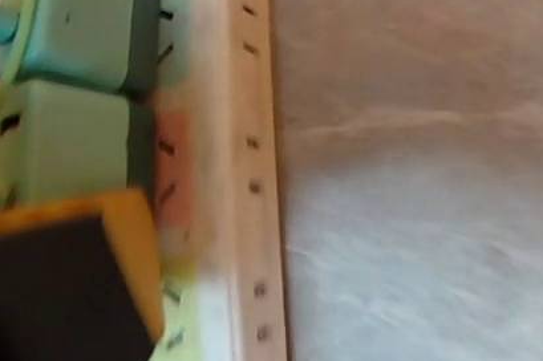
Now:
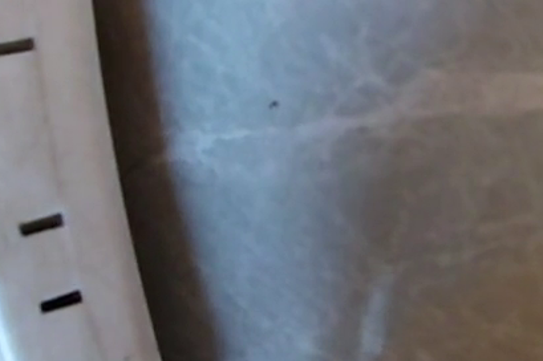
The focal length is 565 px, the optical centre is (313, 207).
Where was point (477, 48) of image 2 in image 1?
[394, 99]
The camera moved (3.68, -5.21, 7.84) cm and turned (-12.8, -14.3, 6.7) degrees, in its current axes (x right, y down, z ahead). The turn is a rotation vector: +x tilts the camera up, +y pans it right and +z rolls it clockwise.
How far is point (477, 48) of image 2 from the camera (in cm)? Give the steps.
In image 1: (394, 99)
Lens distortion: too large to triangulate
Estimated depth ≈ 6.3 cm
